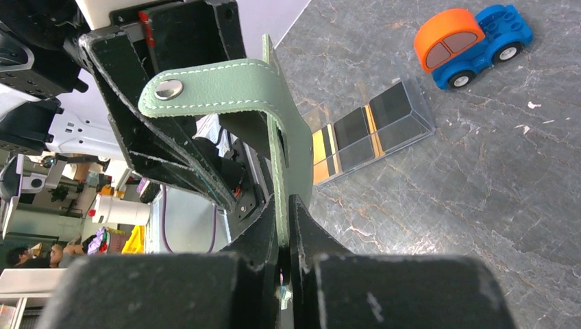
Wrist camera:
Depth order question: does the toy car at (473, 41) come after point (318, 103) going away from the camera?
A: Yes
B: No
B
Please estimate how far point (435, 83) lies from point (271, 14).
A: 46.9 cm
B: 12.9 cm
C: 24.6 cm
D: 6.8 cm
A
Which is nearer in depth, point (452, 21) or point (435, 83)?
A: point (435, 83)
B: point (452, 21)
B
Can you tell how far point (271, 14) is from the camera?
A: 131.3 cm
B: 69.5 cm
B
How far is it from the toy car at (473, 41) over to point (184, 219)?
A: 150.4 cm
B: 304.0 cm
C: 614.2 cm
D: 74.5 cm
D
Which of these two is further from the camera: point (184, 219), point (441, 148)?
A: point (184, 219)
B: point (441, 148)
A
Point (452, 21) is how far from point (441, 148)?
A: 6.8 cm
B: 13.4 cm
B
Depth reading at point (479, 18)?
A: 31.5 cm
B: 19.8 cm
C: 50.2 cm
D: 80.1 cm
A
